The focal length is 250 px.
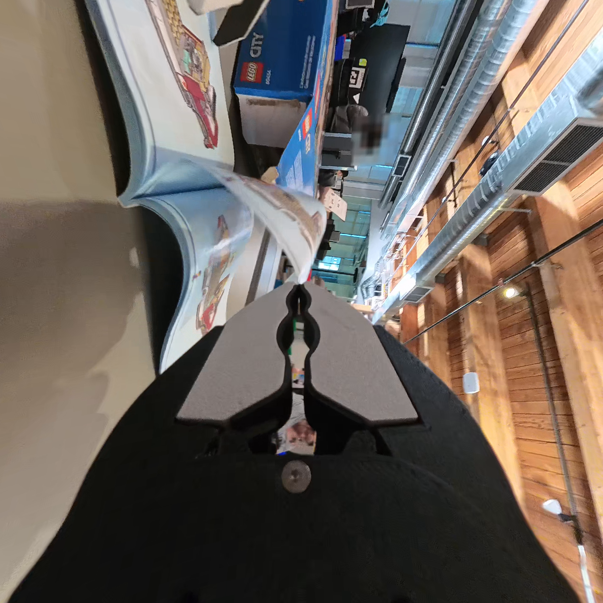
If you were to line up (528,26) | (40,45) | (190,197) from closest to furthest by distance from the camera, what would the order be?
(40,45), (190,197), (528,26)

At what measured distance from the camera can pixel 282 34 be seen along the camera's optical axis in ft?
0.772

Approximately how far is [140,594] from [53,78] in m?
0.153

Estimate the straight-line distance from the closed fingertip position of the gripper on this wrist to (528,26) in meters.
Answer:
5.230

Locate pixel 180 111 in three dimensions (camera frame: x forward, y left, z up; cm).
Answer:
(14.5, 6.9, 10.9)

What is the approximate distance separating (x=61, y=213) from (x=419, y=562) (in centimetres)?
15.3

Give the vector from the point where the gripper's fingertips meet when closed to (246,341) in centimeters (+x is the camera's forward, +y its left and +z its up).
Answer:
(-5.6, 1.8, -2.2)

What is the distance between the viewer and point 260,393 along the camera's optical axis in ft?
0.231

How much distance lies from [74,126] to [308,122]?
202 millimetres

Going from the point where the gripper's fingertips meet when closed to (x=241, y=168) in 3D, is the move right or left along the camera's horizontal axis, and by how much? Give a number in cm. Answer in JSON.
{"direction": "left", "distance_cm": 6.8}

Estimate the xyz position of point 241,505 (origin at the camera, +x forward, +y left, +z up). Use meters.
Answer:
(0.046, 0.011, -0.037)

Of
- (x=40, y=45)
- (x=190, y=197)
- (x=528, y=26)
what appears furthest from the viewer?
(x=528, y=26)

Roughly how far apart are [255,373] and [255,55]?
29.6 cm

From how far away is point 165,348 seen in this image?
0.171 meters

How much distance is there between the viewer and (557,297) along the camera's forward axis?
2273 millimetres

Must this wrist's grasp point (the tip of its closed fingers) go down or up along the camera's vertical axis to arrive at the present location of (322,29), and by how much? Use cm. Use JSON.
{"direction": "up", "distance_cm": 24.6}

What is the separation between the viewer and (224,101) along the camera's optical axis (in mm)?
207

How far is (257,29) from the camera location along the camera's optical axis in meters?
0.236

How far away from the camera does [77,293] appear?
11.5cm

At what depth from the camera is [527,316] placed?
9.860ft

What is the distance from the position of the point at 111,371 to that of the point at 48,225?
0.082 meters

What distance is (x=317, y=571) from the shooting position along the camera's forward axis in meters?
0.039

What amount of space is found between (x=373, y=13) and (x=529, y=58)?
2.482 m

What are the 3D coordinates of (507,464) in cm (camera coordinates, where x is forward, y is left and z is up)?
(283.0, -230.3, -181.8)

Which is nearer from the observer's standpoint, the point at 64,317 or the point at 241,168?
the point at 64,317

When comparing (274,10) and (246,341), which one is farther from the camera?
(274,10)

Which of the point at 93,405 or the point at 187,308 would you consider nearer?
the point at 93,405
